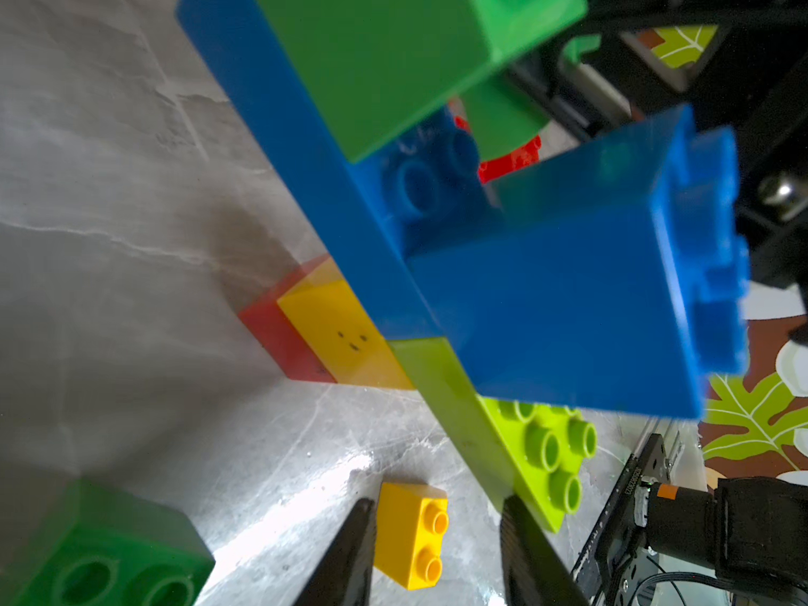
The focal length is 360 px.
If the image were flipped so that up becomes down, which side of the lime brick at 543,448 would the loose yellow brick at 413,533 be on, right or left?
left

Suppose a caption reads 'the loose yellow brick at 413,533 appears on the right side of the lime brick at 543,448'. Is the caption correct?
no

